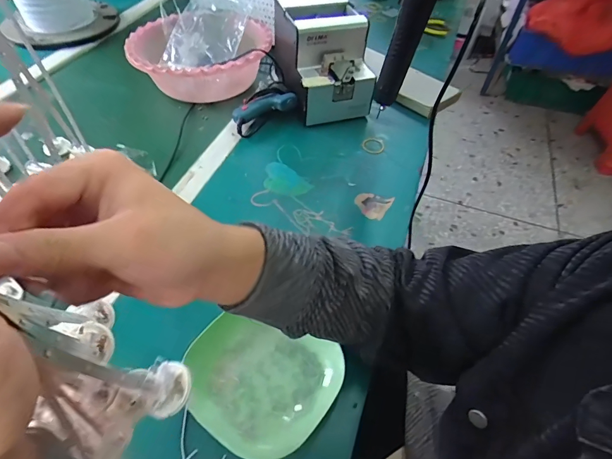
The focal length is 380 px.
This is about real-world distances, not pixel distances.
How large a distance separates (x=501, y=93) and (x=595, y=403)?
8.284 feet

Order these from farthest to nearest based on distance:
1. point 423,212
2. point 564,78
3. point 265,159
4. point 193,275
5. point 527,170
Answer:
point 564,78, point 527,170, point 423,212, point 265,159, point 193,275

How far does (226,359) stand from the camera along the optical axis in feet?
1.298

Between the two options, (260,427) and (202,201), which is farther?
(202,201)

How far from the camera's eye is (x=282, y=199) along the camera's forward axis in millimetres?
554

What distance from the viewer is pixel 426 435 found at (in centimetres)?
49.0

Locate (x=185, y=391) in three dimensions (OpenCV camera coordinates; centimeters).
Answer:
(-9.1, 12.2, 28.6)

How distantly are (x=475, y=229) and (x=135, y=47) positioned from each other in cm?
136.8

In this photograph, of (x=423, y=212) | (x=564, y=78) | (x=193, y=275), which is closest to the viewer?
(x=193, y=275)

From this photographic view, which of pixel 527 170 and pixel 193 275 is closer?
pixel 193 275

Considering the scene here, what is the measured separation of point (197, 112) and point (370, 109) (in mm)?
317

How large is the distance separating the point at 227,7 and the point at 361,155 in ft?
1.467

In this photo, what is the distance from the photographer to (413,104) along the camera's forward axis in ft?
2.369

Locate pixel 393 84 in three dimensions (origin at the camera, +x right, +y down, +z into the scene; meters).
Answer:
(0.123, -0.203, 0.530)

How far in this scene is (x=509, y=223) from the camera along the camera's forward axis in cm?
158.9

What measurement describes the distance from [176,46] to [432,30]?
0.626m

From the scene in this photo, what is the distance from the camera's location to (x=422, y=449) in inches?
18.74

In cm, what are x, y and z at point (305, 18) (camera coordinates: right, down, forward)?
(-0.1, -33.6, 60.2)

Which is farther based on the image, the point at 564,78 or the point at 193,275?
the point at 564,78

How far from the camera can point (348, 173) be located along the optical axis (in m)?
0.594

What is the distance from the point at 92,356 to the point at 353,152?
0.479m

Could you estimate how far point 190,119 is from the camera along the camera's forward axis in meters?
0.689

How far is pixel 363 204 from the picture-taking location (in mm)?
556
